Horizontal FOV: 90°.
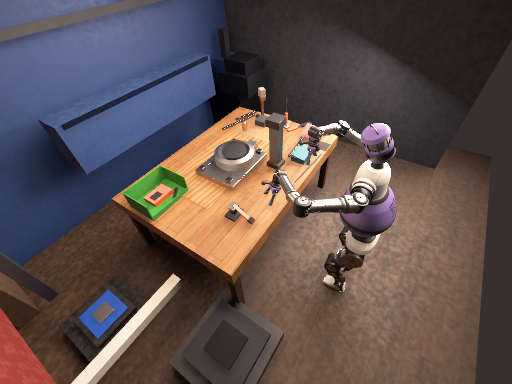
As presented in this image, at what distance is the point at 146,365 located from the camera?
1.997 metres

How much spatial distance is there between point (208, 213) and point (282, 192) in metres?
0.650

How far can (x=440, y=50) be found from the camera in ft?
8.574

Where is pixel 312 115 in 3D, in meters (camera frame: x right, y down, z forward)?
(0.873, -1.182, 3.931)

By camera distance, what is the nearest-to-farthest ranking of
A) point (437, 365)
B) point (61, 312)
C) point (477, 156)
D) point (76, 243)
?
point (437, 365), point (61, 312), point (76, 243), point (477, 156)

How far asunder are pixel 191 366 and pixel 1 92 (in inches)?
103.67

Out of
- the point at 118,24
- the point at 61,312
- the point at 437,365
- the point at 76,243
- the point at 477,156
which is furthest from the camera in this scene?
the point at 477,156

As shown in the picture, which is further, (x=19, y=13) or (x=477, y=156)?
(x=477, y=156)

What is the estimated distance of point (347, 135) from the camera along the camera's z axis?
1.778 meters

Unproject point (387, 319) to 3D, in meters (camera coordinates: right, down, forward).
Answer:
(1.106, 1.073, 2.140)

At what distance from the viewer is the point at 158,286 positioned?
2.444 meters

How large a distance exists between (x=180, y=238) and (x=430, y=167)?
10.957 ft

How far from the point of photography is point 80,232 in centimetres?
294.7

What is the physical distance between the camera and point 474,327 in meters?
2.066

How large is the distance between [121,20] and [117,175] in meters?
1.705

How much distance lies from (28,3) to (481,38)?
393.6 centimetres

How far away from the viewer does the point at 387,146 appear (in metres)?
1.477

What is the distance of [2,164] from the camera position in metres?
2.238

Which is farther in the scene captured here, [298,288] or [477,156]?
[477,156]

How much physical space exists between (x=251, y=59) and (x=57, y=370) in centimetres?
377.8

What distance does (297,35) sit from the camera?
3.317 metres

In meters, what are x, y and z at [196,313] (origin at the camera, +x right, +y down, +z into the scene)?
(-0.527, 1.076, 2.252)

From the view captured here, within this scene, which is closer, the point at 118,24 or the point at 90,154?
the point at 90,154
